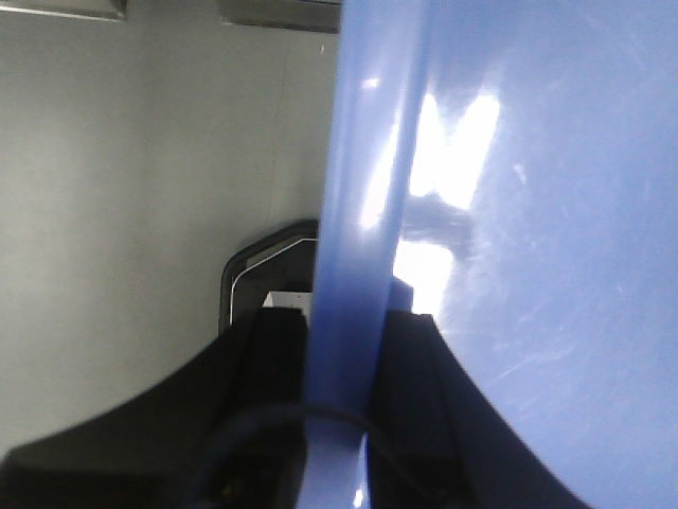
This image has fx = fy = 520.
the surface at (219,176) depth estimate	92 cm
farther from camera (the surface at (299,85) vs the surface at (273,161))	The surface at (299,85)
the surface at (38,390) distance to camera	117 cm
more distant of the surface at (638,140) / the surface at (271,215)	The surface at (271,215)
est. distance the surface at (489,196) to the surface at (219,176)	82 cm
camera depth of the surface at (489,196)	14 cm
